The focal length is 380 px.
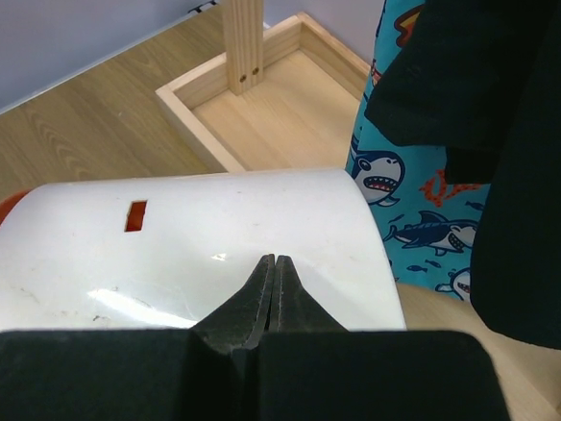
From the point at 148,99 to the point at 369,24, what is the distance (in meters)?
0.297

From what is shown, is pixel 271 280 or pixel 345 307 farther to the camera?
pixel 345 307

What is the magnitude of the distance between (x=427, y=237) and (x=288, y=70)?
0.328m

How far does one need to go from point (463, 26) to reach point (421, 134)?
0.116 ft

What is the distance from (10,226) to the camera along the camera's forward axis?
164 mm

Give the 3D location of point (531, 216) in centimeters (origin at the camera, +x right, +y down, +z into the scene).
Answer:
(9.2, 0.2, 13.3)

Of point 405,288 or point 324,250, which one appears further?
point 405,288

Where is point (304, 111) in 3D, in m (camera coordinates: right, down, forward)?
(0.031, -0.130, 0.500)

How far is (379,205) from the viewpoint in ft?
0.832

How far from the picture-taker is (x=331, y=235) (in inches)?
6.55

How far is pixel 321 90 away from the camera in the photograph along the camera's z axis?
1.694ft

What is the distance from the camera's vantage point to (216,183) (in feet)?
0.633

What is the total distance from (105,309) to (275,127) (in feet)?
1.243

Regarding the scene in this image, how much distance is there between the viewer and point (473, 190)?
0.257 metres

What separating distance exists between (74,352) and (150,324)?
0.117m

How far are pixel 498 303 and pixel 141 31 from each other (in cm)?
61.5

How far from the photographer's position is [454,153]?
0.621 ft

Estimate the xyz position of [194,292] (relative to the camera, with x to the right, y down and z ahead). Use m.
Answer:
(-0.034, 0.032, 0.148)

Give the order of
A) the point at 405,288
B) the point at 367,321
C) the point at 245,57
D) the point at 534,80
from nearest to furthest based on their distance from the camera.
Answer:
the point at 534,80
the point at 367,321
the point at 405,288
the point at 245,57

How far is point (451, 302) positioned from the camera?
1.294ft

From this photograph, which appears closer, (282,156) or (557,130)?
(557,130)

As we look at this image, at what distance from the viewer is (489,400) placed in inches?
1.13

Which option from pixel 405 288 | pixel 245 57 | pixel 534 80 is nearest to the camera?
pixel 534 80
